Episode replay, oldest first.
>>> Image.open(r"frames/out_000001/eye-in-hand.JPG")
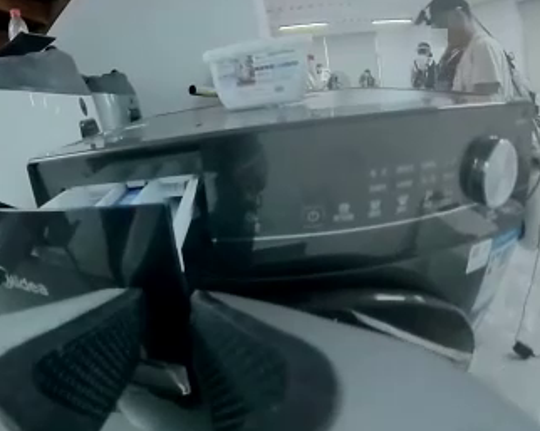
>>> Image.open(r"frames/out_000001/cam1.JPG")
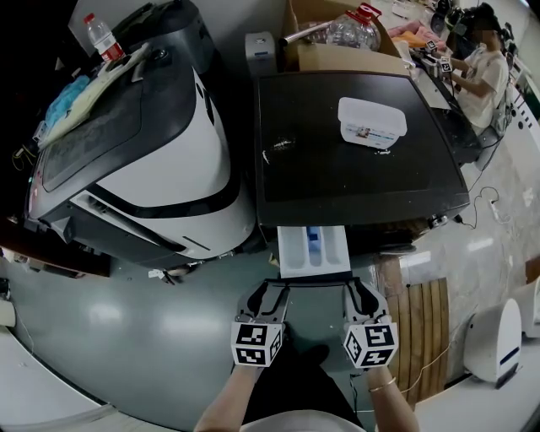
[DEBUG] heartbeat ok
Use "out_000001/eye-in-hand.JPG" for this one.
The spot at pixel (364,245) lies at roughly 24.0 cm from the camera.
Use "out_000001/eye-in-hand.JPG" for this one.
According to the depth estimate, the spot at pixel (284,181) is 20.9 cm from the camera.
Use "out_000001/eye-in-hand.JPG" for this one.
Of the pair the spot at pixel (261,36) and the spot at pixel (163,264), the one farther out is the spot at pixel (261,36).
